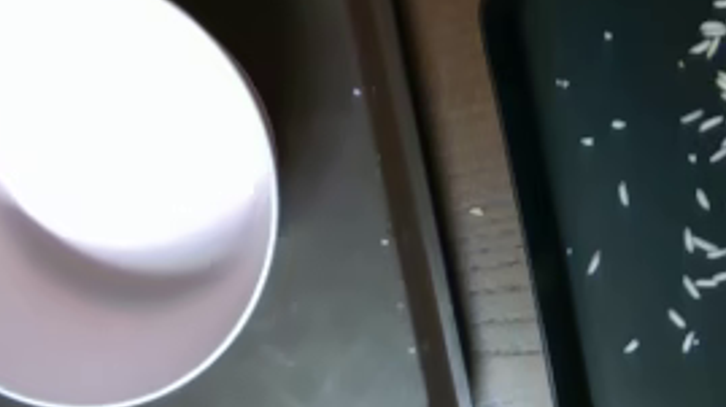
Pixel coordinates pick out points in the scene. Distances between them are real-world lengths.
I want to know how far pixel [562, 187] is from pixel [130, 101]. 131 millimetres
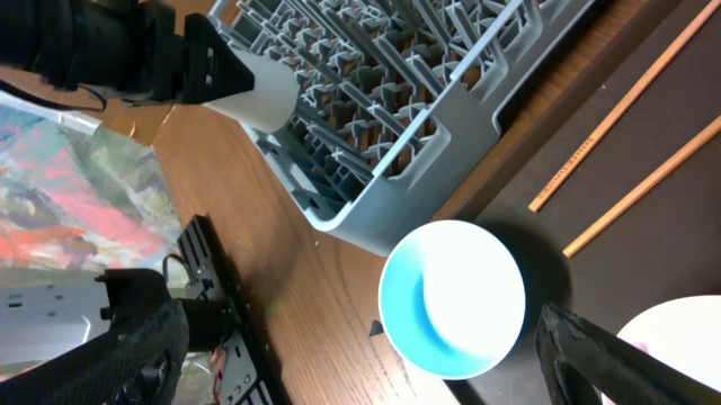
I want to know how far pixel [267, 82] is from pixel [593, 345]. 321 millimetres
